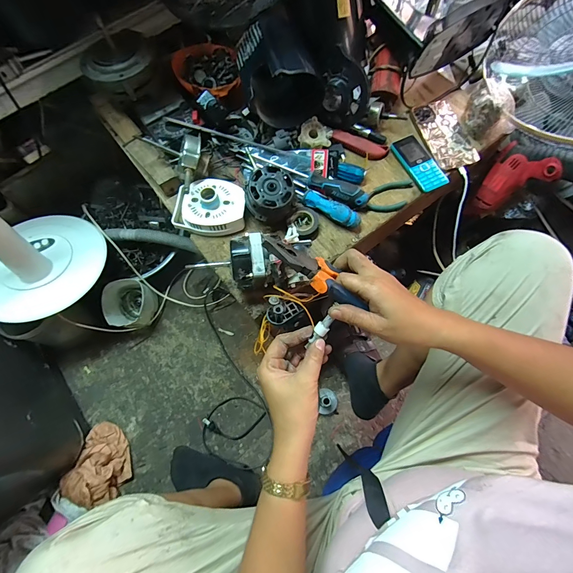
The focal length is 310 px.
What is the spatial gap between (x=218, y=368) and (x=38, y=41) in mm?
786

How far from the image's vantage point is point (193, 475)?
667 mm

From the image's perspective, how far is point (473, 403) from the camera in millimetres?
422

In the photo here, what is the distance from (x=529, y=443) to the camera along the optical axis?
419 millimetres

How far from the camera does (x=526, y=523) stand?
0.219 metres

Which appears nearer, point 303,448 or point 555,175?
point 303,448

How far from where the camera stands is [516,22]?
2.387 ft

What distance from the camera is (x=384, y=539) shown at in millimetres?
259

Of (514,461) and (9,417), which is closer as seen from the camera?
(514,461)

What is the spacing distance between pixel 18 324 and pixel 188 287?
37.9 cm

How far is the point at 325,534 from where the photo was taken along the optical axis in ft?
1.326

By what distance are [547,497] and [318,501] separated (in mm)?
299

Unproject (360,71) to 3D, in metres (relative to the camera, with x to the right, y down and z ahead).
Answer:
(0.131, -0.380, 0.556)

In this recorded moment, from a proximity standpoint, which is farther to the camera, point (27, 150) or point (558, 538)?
point (27, 150)

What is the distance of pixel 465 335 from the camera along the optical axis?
321 mm

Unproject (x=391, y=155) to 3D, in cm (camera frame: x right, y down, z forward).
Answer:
(20.6, -25.7, 62.1)

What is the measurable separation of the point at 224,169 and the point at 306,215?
193 mm

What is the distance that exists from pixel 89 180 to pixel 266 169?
0.586 meters

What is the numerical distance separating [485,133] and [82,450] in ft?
3.578

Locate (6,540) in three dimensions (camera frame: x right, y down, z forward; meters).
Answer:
(-0.582, 0.528, 0.654)

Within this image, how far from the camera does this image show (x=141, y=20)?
2.088ft

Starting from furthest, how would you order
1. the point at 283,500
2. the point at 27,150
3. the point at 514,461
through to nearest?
the point at 27,150, the point at 514,461, the point at 283,500

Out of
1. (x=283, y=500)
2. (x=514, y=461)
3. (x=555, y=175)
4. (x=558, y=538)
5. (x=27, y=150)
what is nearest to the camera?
(x=558, y=538)
